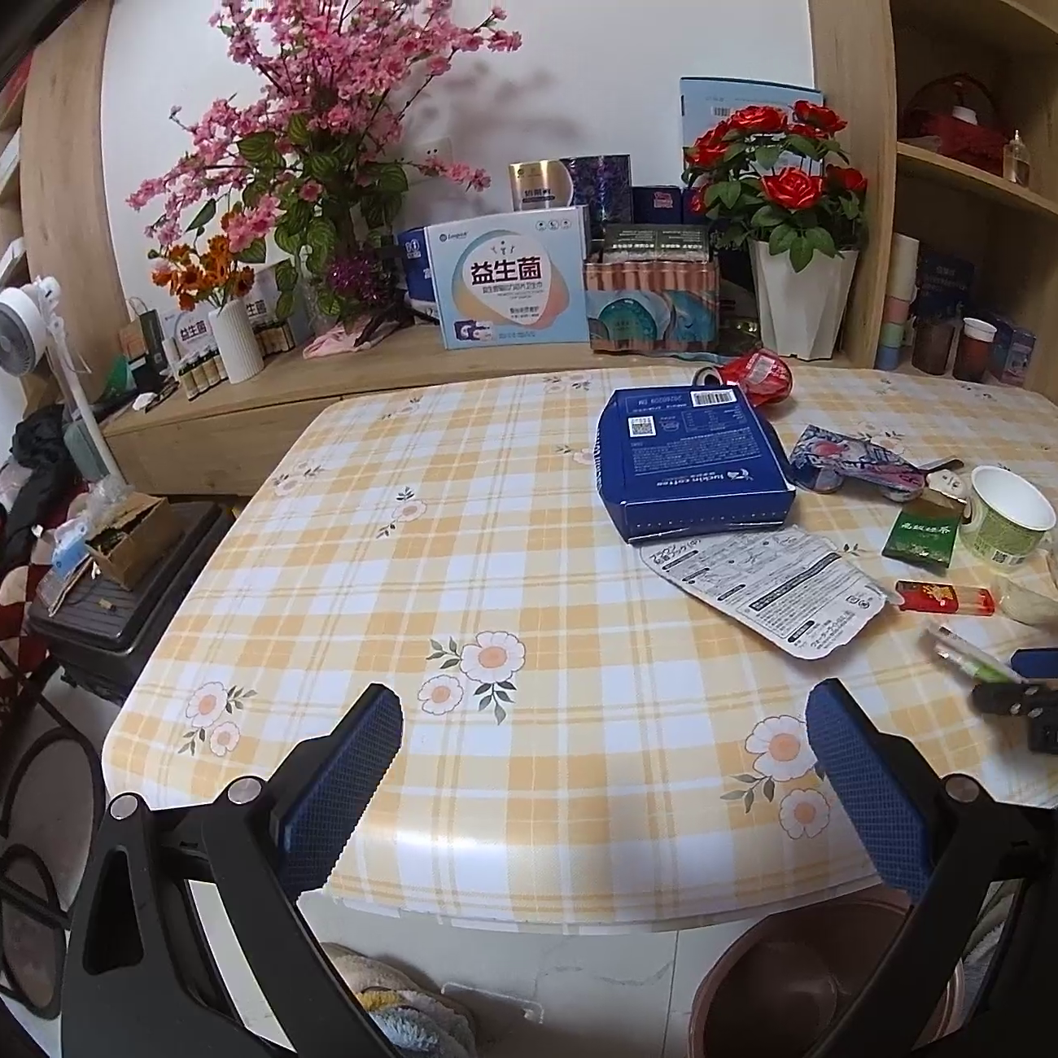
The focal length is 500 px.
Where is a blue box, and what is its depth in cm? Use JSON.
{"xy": [687, 461], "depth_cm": 36.5}
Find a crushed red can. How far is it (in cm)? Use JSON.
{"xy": [764, 376], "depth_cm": 50.0}
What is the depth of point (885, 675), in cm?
25.8
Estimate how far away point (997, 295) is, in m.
0.718
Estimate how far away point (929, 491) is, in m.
0.390
